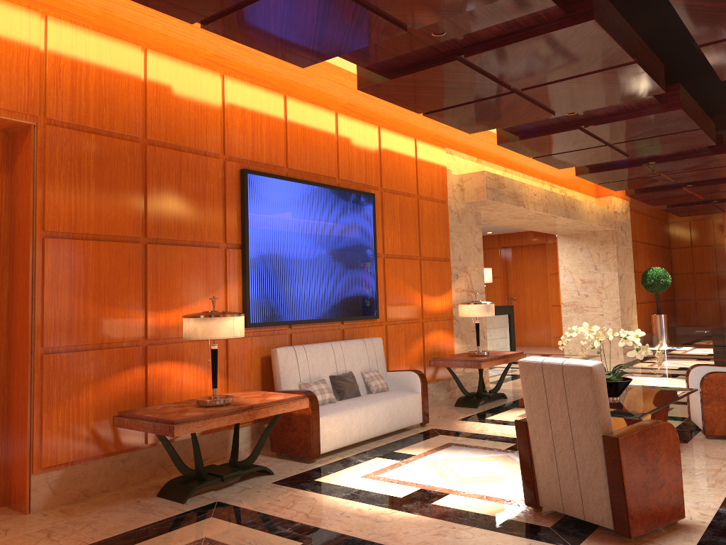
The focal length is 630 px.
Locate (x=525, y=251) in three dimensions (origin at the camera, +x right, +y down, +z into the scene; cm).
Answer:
(436, 11, 1690)

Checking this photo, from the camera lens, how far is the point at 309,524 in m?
3.81

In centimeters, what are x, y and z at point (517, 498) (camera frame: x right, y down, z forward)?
(103, 166, 416)

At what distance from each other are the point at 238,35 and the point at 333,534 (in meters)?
3.40

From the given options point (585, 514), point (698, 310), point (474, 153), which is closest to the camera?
point (585, 514)

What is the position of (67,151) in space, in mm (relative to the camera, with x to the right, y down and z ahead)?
(-2125, -689, 4521)

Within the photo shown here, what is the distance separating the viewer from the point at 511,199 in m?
9.71

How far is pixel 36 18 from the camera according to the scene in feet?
14.5

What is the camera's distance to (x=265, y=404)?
4.69 m

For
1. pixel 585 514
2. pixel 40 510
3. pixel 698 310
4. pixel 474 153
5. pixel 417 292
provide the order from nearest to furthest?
pixel 585 514 < pixel 40 510 < pixel 417 292 < pixel 474 153 < pixel 698 310

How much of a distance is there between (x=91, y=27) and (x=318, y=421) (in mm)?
3597

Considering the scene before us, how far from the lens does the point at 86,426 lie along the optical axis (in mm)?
4468

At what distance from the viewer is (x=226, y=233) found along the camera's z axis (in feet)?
18.4

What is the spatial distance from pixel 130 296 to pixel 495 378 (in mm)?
7042

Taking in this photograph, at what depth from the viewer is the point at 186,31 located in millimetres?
5469

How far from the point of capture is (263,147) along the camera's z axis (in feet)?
19.9

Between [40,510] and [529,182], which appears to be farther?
[529,182]

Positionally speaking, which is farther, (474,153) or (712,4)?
(474,153)

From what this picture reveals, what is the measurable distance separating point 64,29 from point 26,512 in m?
3.36

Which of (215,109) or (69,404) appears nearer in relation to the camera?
(69,404)

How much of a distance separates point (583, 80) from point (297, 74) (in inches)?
112

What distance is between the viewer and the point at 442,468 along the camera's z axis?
16.2ft

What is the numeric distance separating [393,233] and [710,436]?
390 centimetres
